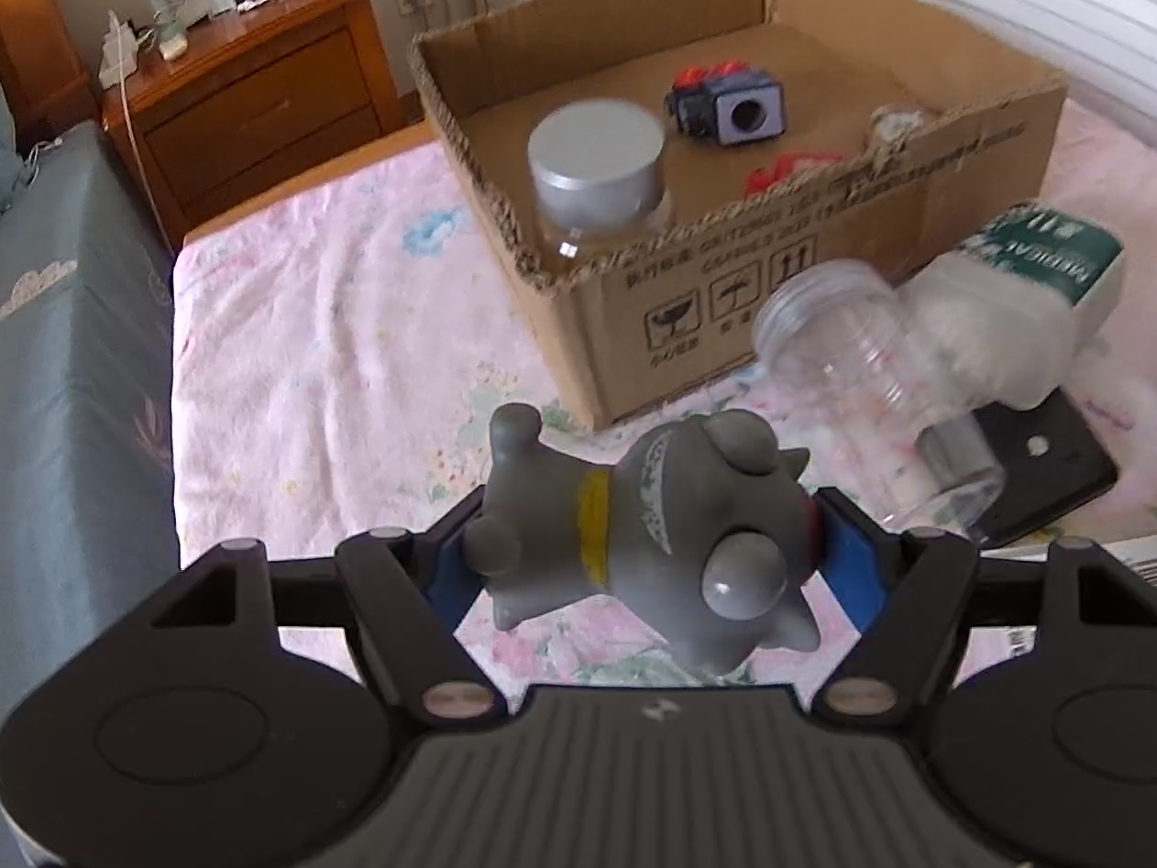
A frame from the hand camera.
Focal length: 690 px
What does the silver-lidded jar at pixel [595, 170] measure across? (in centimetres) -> 3.7 centimetres
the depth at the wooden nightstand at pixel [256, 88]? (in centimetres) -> 88.0 centimetres
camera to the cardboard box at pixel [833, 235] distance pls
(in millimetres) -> 236 millimetres
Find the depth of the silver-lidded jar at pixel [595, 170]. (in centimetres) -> 18.3 centimetres
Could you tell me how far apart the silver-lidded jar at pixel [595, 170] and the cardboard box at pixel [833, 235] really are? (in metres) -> 0.096 metres
